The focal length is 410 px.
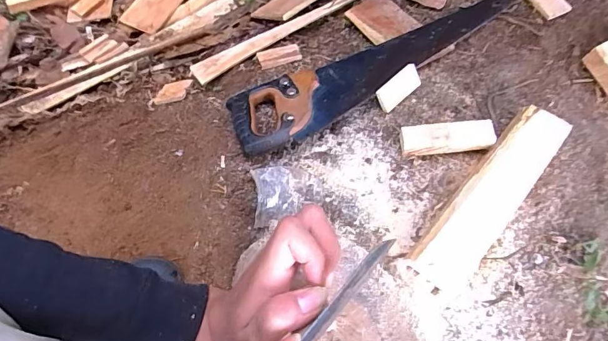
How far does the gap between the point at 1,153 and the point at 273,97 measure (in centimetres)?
46.7

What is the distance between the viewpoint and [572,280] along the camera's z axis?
0.556m

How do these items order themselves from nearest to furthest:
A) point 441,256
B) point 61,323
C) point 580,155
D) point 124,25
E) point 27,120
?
point 61,323
point 441,256
point 580,155
point 27,120
point 124,25

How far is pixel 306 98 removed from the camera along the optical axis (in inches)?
23.90

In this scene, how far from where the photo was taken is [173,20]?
0.907 m

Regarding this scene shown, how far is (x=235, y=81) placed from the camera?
687 mm

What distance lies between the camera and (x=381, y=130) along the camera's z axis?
0.609 m

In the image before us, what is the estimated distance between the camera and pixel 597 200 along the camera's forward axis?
58.4cm

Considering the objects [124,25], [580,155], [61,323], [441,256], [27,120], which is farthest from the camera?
[124,25]

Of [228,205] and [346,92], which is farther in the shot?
[346,92]

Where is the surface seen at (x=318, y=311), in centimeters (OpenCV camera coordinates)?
(0.8, 8.6, 25.0)

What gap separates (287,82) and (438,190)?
270mm

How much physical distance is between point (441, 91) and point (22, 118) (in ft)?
2.410

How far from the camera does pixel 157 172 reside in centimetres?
58.5

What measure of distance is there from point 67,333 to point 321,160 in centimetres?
38.4

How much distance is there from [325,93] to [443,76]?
0.612 ft

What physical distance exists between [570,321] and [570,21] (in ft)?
1.493

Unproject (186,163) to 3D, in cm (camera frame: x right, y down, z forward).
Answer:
(-17.1, -0.9, 59.0)

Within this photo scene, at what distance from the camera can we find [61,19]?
0.940 metres

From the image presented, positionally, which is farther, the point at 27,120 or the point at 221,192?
the point at 27,120

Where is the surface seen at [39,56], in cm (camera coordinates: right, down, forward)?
(-58.5, -25.3, 88.7)

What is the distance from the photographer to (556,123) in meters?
0.574

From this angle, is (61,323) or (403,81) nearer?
(61,323)
